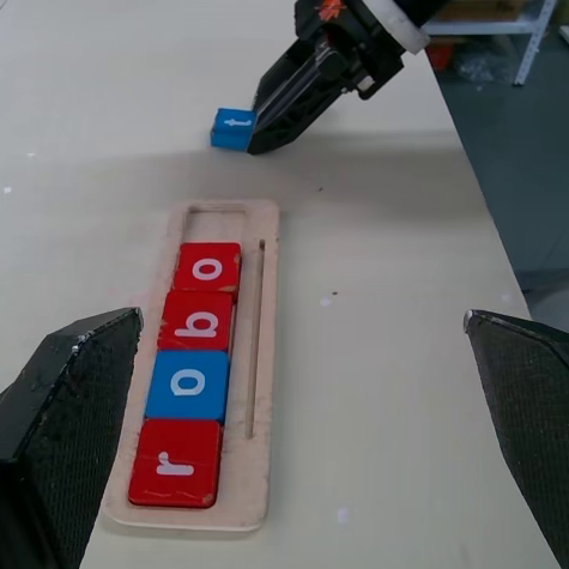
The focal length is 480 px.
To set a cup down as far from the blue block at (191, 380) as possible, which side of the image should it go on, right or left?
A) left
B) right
B) right
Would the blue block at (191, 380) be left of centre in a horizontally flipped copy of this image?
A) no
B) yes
A) no
